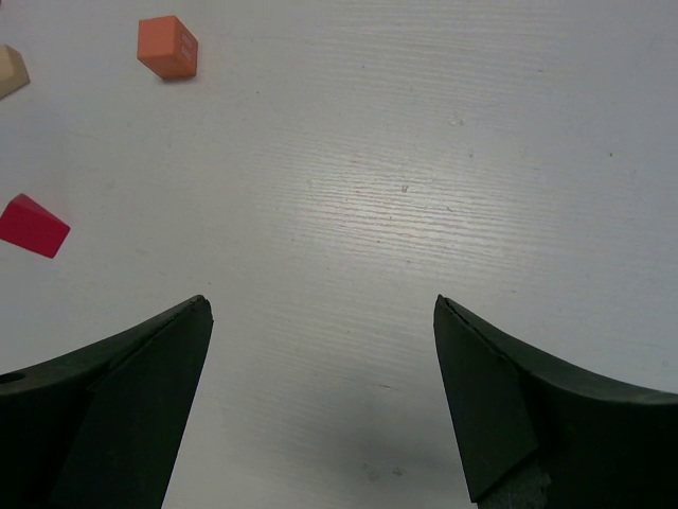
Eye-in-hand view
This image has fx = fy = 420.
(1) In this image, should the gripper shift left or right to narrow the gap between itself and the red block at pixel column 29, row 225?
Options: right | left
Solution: left
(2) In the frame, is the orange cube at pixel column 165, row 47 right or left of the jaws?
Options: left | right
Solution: left
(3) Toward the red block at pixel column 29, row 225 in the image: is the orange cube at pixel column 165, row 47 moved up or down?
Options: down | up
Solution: down
